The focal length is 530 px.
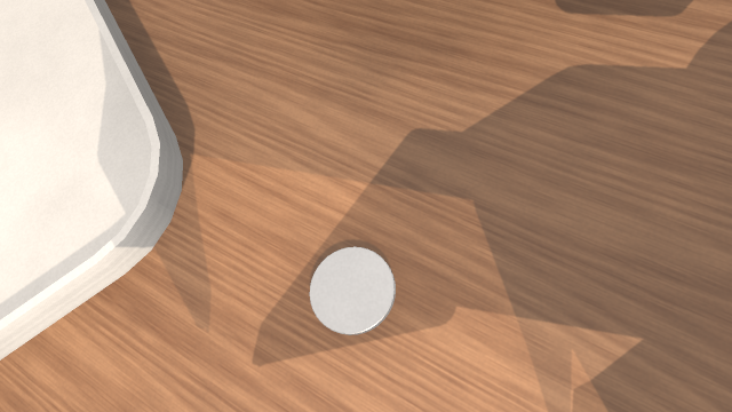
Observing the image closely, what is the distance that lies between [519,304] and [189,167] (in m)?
0.092

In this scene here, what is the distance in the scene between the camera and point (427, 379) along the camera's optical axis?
0.109m

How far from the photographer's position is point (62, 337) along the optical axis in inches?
5.29

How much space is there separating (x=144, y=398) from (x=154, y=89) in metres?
0.087

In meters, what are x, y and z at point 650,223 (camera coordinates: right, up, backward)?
(0.059, -0.004, -0.109)

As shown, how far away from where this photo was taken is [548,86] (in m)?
0.126

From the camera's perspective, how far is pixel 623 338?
4.05 inches

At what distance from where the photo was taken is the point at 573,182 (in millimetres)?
116

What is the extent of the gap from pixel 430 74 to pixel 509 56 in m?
0.020

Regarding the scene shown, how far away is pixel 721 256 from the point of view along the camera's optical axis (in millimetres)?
104

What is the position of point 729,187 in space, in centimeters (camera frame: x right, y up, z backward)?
(7.4, 0.4, -10.8)

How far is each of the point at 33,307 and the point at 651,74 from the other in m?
0.155

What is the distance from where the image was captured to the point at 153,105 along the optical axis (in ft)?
0.483

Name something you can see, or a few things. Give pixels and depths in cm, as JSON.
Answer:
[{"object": "coin", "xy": [352, 291], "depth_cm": 11.8}]

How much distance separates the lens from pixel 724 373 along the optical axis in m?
0.097

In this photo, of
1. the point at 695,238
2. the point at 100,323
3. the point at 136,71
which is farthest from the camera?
the point at 136,71

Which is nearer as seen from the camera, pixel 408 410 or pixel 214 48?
pixel 408 410

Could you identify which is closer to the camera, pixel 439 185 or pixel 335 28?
pixel 439 185
